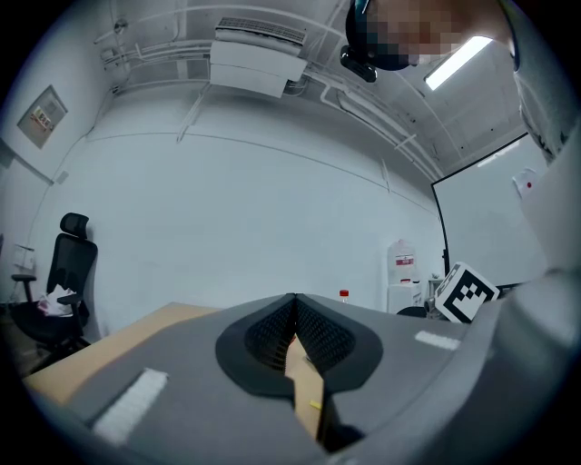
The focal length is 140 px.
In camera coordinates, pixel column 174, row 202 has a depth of 78.0 cm.
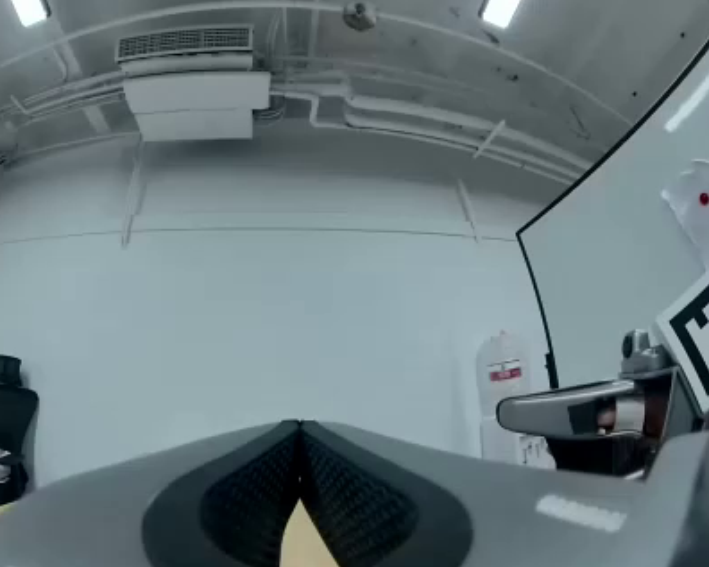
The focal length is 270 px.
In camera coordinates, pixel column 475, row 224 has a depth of 216.9 cm.
